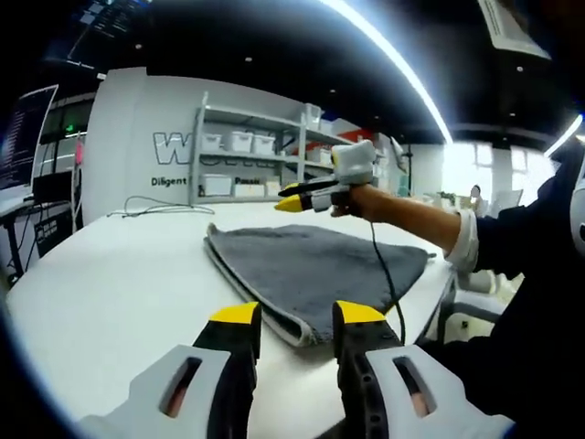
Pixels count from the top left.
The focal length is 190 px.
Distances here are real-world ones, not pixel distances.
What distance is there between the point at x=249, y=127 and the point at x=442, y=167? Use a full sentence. The actual distance between the point at x=249, y=127 and the point at x=442, y=167 is close to 5.73 m.
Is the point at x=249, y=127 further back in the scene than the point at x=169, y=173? Yes
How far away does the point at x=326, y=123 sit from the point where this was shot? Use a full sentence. The depth at the point at x=326, y=123 is 3.34 m.
